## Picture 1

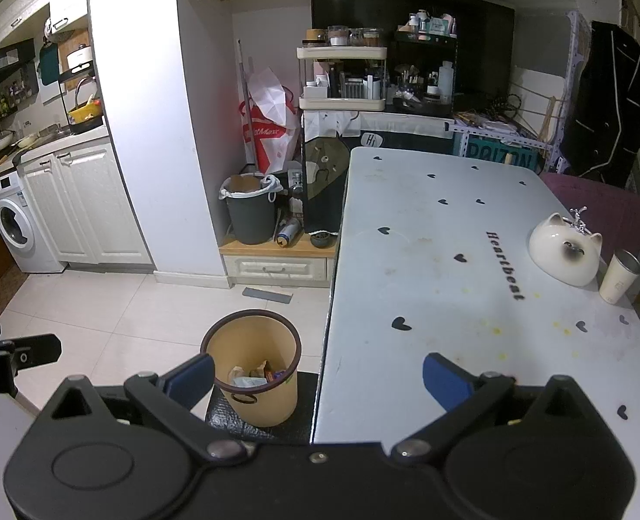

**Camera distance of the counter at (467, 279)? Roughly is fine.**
22 inches

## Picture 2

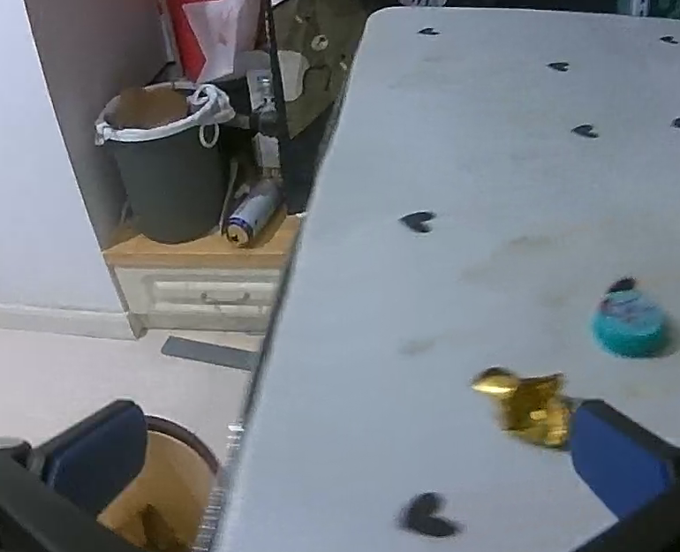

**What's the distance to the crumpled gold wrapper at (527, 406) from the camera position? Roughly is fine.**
14 inches

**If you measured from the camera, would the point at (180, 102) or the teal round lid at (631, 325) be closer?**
the teal round lid at (631, 325)

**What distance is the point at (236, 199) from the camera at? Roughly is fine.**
54 inches

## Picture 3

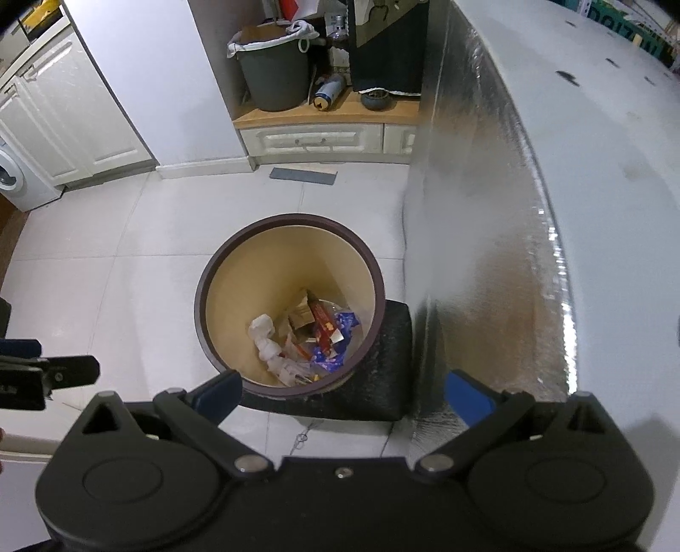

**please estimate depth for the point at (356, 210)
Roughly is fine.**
41 inches

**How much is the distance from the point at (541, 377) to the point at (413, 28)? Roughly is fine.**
37 inches

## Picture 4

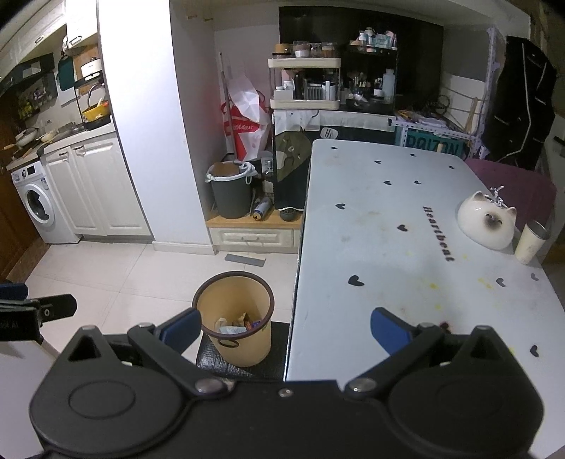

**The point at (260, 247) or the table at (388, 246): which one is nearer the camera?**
the table at (388, 246)

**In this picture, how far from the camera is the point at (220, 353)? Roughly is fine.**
32 inches

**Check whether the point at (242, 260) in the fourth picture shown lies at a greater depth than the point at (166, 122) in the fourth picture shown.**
yes

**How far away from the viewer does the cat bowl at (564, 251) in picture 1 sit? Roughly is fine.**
20 inches

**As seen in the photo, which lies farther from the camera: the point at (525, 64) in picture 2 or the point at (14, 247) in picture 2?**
the point at (14, 247) in picture 2

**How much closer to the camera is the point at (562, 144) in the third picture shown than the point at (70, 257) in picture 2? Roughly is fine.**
47 inches

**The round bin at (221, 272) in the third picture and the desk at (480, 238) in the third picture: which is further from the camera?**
the round bin

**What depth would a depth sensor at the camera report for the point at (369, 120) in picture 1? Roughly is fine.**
45 inches

